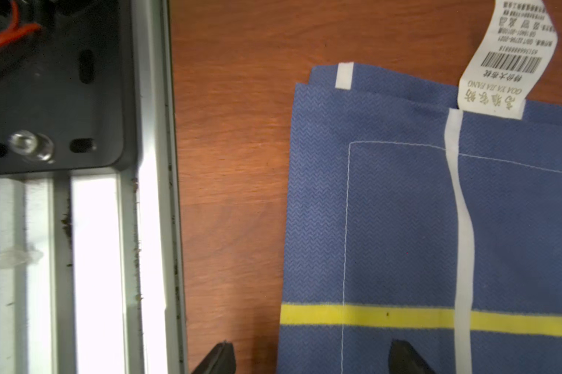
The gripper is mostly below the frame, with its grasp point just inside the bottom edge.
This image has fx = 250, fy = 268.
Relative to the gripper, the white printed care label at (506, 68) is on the right.
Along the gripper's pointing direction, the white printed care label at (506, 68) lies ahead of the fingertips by 3.8 inches.
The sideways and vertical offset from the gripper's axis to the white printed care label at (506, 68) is 4.1 inches right and 3.8 inches up.
